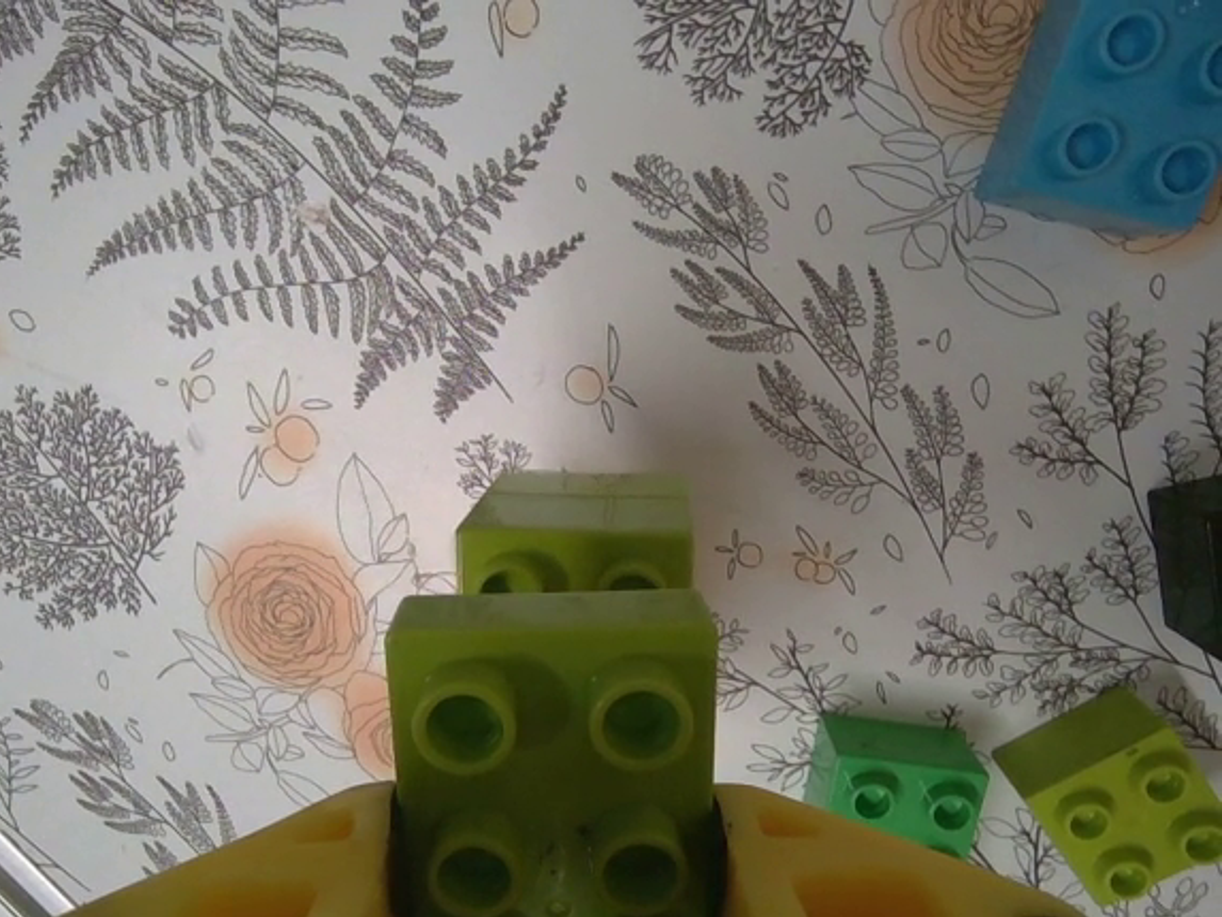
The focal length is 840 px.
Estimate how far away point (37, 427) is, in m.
0.20
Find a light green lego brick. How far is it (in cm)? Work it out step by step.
Pixel: (551, 713)
Edge pixels: (402, 807), (711, 807)
Size in the image = 711 - 402 = 309 px
Actual size ≈ 3.0 cm
Distance = focal length · actual size / size in the image = 840 · 3.0 / 309 = 8.2 cm
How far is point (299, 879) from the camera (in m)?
0.07
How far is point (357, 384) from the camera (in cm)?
18.5
